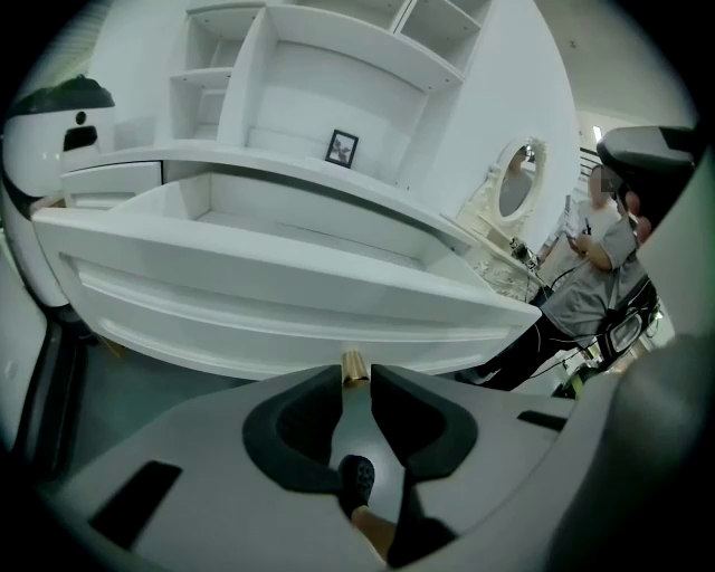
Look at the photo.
Question: Which one's nearer, the point at 379,149 or the point at 381,201?
Answer: the point at 381,201

Question: Need to know how much deeper the point at 509,294 is than the point at 303,182. Don't use digits.
Answer: six hundred five millimetres

Question: The point at 258,206 and the point at 420,154: which of them is farther from the lens?
Answer: the point at 420,154

Question: Is the point at 496,231 less than 2000 millimetres away from where the picture was taken?
Answer: yes

Question: Between the point at 379,149 and the point at 509,294, what's the distance? Don't use digits.
Answer: one thousand one hundred sixty-four millimetres

Question: What distance separates the point at 496,231 from the point at 420,154? Don't use digits.
Answer: seven hundred seventy-three millimetres

